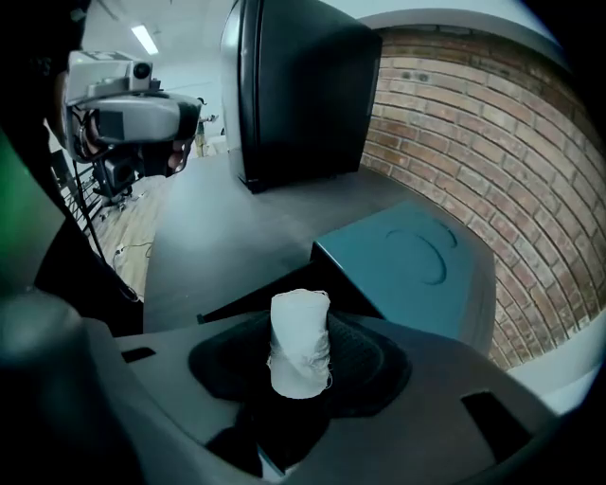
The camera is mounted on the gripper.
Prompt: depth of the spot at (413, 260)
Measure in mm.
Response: 126 mm, roughly.

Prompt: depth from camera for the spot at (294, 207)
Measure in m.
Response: The depth is 0.302 m.

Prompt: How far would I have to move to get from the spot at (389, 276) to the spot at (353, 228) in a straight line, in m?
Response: Close to 0.064 m.

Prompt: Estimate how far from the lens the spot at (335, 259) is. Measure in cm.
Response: I'd say 12.3 cm.

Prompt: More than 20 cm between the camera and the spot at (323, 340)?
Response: No.

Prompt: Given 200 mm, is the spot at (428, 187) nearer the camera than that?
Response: No.

